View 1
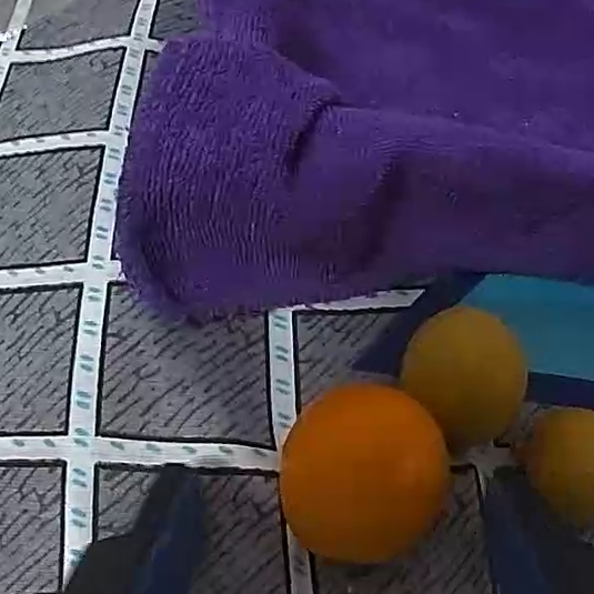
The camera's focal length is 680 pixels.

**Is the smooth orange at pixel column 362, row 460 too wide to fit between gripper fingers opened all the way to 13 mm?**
yes

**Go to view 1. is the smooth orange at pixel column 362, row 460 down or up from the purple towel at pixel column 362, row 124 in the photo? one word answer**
down

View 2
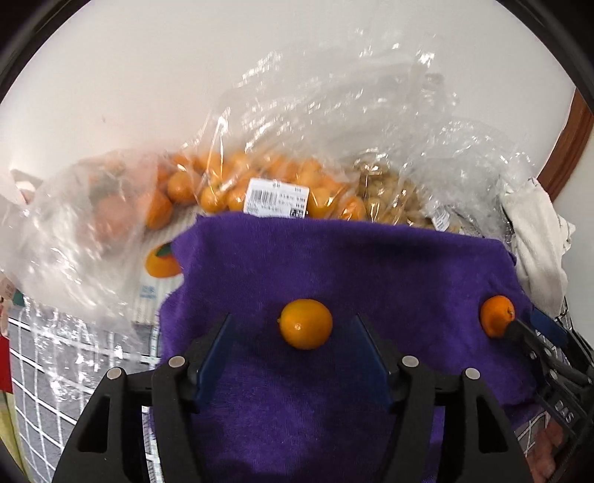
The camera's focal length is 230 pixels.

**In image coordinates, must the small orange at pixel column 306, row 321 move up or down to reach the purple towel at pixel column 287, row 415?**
down

